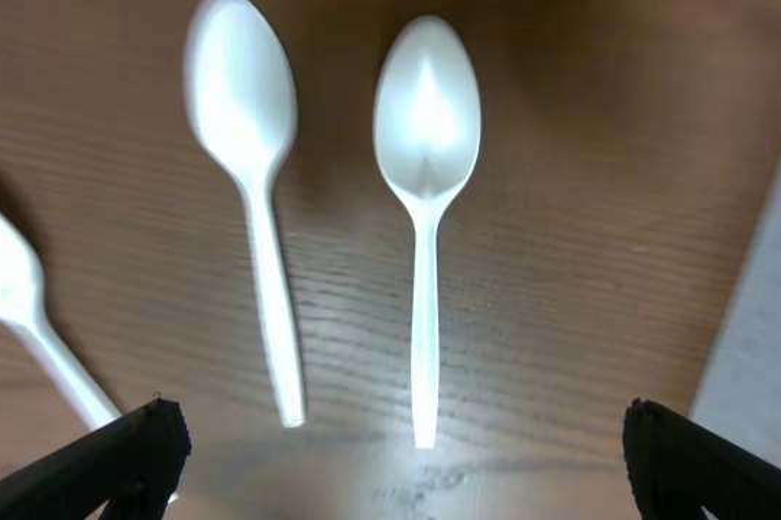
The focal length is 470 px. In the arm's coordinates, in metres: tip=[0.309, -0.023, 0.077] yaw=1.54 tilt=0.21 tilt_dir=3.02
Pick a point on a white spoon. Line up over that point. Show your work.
White spoon: at (428, 109)
Going straight down, the gripper lands at: (391, 285)
Error right in the picture ≈ 0.013 m
Error up in the picture ≈ 0.067 m
Picture right, in the arm's axes = (cos(yaw), sin(yaw)) = (cos(1.54), sin(1.54)) = (0.031, 1.000)
Picture up, in the arm's axes = (-sin(yaw), cos(yaw)) = (-1.000, 0.031)
Move = error right × picture right + error up × picture up = 0.013 × (0.031, 1.000) + 0.067 × (-1.000, 0.031) = (-0.067, 0.015) m
New position = tip + move = (0.309, -0.023) + (-0.067, 0.015) = (0.242, -0.008) m
Length of the move = √((-0.067)² + 0.015²) = 0.069 m
Lined up before moving (within 0.02 m)? 0.069 ≥ 0.02, so no
